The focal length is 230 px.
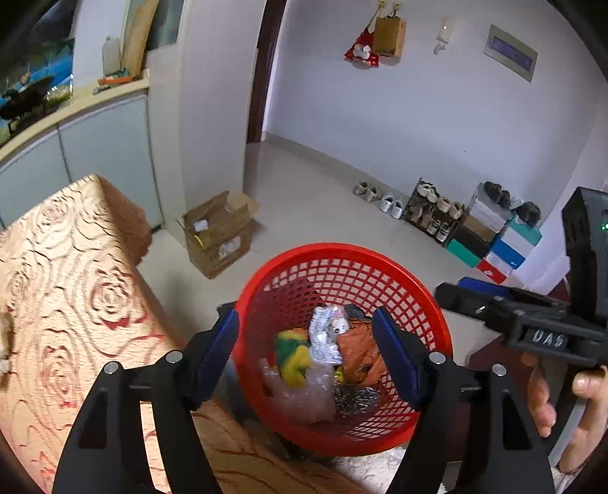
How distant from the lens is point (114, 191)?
0.32 metres

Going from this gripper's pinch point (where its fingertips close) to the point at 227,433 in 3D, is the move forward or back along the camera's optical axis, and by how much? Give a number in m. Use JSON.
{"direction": "back", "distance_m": 0.023}

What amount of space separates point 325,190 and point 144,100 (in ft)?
4.28

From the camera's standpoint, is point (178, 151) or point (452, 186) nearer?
point (178, 151)

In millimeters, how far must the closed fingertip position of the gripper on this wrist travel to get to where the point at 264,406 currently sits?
70

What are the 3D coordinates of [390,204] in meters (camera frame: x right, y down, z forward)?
(0.620, -0.345, 1.580)

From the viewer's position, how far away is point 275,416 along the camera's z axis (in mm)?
124

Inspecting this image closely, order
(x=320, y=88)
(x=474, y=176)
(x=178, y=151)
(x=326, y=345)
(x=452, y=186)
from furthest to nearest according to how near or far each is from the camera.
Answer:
(x=320, y=88) → (x=452, y=186) → (x=474, y=176) → (x=178, y=151) → (x=326, y=345)

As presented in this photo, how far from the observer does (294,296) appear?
261 mm

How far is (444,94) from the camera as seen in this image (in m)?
1.09

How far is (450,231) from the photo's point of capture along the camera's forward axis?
55.02 inches

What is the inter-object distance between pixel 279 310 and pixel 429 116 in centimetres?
168.8

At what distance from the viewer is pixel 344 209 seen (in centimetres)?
151.8

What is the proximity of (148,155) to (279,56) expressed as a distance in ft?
5.30

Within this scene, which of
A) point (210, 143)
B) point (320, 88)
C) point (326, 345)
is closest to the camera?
point (326, 345)

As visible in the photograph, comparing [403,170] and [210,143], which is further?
[403,170]

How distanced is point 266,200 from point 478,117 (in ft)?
5.12

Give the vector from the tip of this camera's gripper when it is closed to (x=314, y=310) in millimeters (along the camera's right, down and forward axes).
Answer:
(13, 37, 155)

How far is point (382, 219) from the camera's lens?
1535 millimetres

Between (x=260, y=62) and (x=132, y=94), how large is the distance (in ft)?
4.68

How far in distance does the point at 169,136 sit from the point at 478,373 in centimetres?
91.8

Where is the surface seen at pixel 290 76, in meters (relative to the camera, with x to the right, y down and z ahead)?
(-0.112, -1.552, 1.634)

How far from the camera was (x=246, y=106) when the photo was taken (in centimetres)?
76.7

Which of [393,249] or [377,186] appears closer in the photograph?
[393,249]

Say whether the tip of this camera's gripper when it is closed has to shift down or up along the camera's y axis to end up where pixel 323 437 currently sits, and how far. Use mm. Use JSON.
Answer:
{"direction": "down", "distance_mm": 91}

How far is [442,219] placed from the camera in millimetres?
1404

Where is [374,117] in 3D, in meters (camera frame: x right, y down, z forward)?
(0.534, -1.021, 1.499)
